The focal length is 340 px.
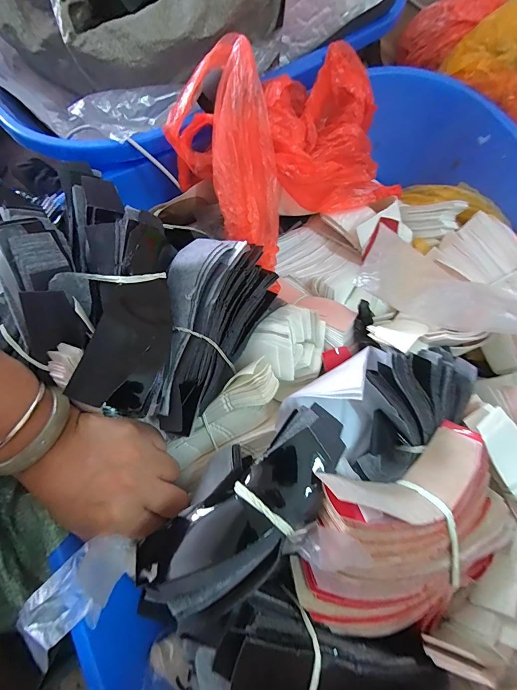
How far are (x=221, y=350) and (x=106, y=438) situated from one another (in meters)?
0.109

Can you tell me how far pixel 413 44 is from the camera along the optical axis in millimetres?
580

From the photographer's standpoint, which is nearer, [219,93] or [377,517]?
[377,517]

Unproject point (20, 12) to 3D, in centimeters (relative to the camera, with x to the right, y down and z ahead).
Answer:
(-24.1, -33.6, 34.7)

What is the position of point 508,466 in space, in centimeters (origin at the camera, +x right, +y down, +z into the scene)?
(19.5, 9.4, 26.8)

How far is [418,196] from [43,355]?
0.430 metres

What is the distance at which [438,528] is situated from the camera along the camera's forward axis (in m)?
0.222

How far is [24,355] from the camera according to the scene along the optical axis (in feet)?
0.875

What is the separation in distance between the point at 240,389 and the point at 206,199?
0.643ft

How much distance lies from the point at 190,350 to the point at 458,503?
0.217 metres

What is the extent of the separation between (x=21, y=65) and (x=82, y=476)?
524mm

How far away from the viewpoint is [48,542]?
0.256 m

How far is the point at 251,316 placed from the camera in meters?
0.301

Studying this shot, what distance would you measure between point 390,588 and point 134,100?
0.462m

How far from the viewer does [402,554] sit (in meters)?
0.216

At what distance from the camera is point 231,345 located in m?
0.297

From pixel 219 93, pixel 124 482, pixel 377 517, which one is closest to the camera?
pixel 377 517

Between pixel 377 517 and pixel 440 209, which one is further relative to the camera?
pixel 440 209

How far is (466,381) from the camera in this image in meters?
0.279

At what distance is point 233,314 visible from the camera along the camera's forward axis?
0.954 feet

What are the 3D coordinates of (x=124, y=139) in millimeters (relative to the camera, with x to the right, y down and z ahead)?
(-118, -182, 303)

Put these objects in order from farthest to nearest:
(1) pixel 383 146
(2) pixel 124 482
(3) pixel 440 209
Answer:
(1) pixel 383 146
(3) pixel 440 209
(2) pixel 124 482

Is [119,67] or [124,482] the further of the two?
[119,67]
